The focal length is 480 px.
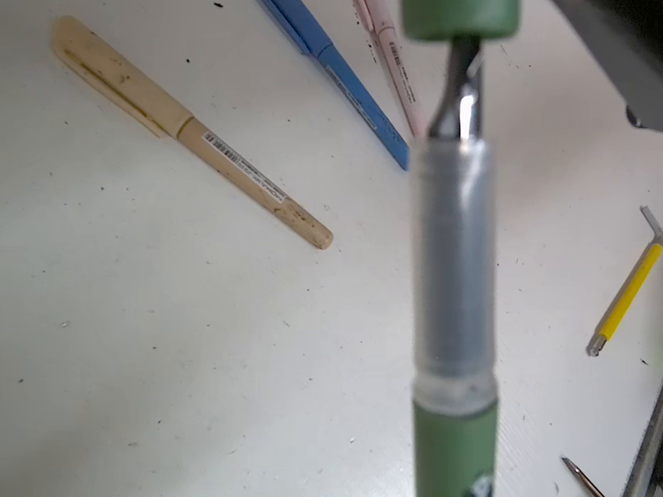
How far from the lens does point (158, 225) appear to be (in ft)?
0.75

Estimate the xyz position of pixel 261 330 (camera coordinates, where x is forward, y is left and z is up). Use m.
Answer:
(0.227, 0.029, -0.035)

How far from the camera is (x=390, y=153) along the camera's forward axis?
0.30 metres

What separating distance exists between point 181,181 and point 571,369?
0.26 meters

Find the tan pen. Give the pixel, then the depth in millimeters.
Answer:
[186,127], 240 millimeters

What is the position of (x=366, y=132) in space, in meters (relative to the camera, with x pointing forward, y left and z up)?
(0.295, -0.024, 0.065)

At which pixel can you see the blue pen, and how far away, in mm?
[325, 55], 292 mm

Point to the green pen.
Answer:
(455, 445)

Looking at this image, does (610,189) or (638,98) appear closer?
(638,98)

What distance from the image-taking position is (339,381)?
23.2 centimetres

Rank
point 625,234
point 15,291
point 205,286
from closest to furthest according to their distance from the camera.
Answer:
1. point 15,291
2. point 205,286
3. point 625,234

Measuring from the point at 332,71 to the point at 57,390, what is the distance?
0.20 meters

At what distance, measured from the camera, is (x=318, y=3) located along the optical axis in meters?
0.32

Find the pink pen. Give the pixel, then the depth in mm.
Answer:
[386, 41], 321 mm

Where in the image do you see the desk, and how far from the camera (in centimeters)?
(69, 372), 19.8 centimeters

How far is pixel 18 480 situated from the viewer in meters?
0.18

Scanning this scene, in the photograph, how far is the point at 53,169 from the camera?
22.3 cm

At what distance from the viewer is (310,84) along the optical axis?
290 mm

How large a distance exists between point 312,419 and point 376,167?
14.0 centimetres

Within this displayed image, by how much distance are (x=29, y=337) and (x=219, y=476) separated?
0.08 metres

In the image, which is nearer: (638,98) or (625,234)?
(638,98)

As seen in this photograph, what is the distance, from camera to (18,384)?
7.54 inches
